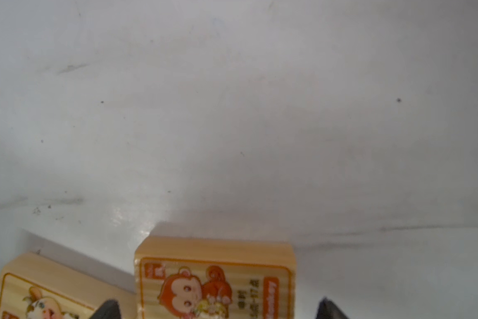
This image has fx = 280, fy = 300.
Query: Copying the photo's arrangement of the cow block near 44,309 and the monkey block near 216,287 onto a shelf, which side would the cow block near 44,309 occupy, left or right?
Result: Left
Query: A vertical line sweeps across the photo from right to left. Which does it reach last, the cow block near 44,309 or the monkey block near 216,287?
Result: The cow block
